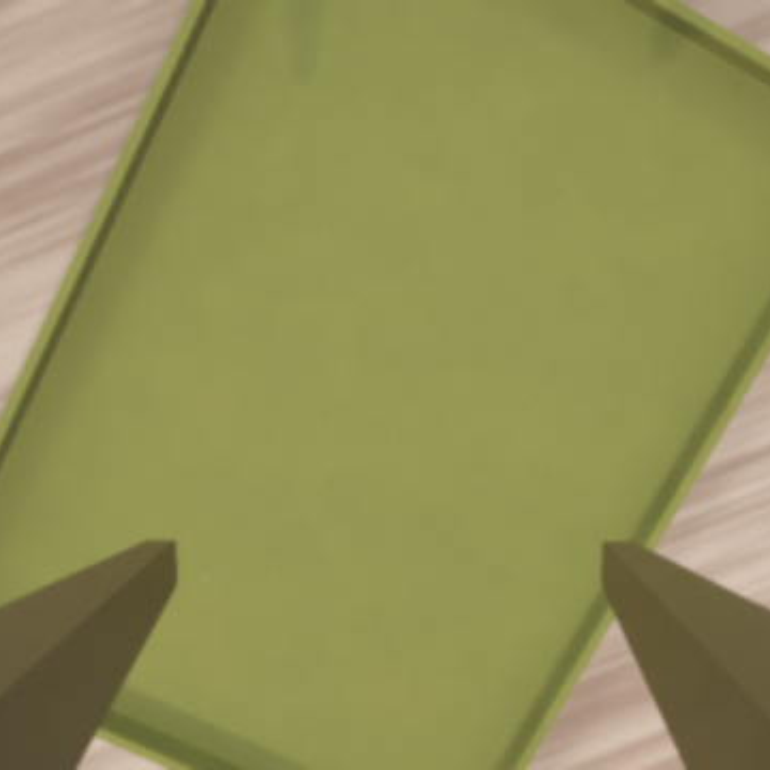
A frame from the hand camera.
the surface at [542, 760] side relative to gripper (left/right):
right
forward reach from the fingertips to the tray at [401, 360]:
3.3 in
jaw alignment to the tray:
right 0.1 in / up 1.0 in
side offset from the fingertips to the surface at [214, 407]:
left 1.9 in
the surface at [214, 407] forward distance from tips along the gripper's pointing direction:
3.3 in
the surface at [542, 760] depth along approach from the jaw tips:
3.6 in
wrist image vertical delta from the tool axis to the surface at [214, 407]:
up 0.5 in
